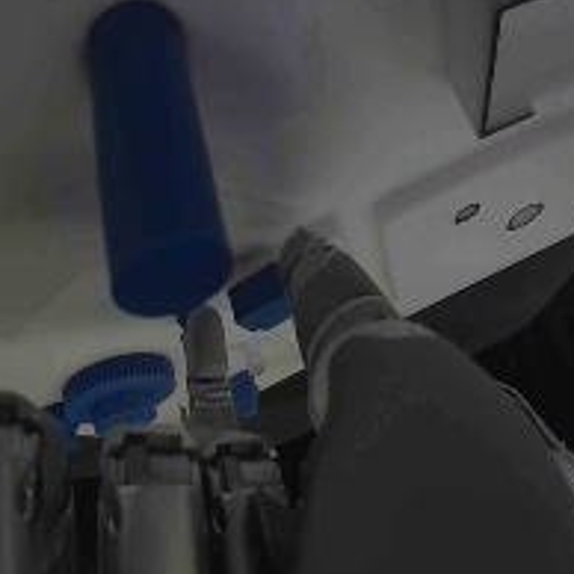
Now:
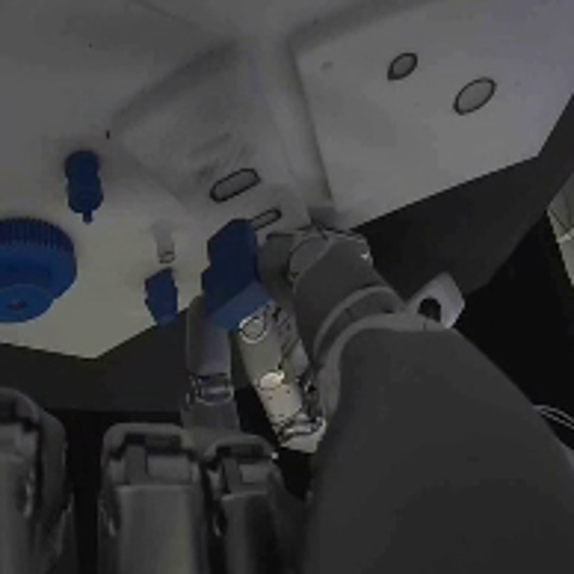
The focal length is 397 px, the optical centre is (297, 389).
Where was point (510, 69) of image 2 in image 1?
[556, 191]
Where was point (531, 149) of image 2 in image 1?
[570, 230]
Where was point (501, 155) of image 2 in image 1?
[544, 243]
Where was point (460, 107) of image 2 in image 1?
[512, 226]
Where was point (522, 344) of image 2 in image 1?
[562, 372]
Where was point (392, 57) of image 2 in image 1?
[459, 209]
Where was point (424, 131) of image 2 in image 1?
[480, 246]
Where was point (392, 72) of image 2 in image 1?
[458, 218]
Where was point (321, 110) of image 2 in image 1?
[396, 254]
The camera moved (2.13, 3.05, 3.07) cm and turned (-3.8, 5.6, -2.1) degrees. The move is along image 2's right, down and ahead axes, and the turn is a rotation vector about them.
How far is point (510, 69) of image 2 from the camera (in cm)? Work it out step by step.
In image 1: (556, 191)
Lens distortion: too large to triangulate
Depth ~ 14.7 cm
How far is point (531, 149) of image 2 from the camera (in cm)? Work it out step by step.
In image 1: (570, 230)
Lens distortion: too large to triangulate
Depth ~ 23.5 cm
